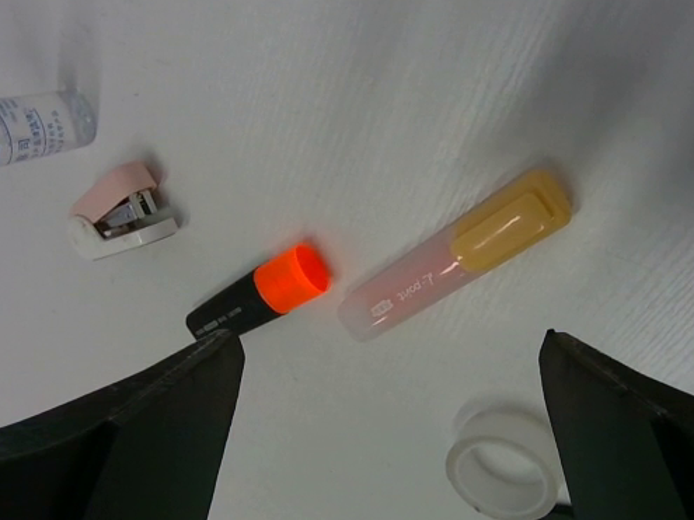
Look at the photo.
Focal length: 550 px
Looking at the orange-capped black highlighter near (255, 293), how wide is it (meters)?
I'd estimate 0.026 meters.

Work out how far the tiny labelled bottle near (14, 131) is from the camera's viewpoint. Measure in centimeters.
Depth: 26.6 centimeters.

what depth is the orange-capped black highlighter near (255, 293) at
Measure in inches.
Approximately 10.8 inches.

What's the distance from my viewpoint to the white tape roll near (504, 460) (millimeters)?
263 millimeters from the camera.

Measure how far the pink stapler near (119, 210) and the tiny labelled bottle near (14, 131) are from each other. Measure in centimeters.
Estimated: 6.0 centimeters.

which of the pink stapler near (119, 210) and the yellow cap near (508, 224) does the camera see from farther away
The pink stapler sits farther back.

